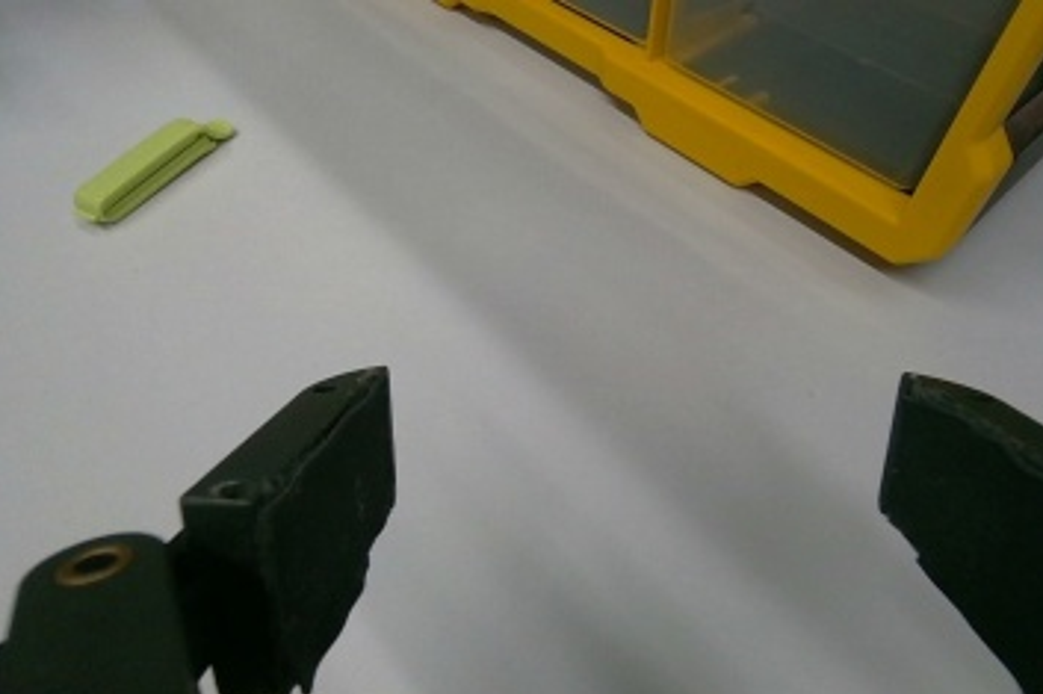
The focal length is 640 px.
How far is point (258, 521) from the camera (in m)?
0.06
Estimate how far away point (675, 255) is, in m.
0.23
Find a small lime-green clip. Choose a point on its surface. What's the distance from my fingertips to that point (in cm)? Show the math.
Where the fingertips would meet: pixel (626, 391), depth ≈ 11.2 cm
Small lime-green clip: pixel (181, 140), depth ≈ 24.4 cm
Ahead = object depth - fingertip depth = 24.4 - 11.2 = 13.2 cm
Right of the fingertips ≈ -15.9 cm
Down from the fingertips ≈ -8.8 cm
Straight-line distance = sqrt(ahead^2 + right^2 + down^2) = sqrt(13.2^2 + (-15.9)^2 + (-8.8)^2) = 22.5 cm
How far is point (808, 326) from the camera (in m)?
0.21
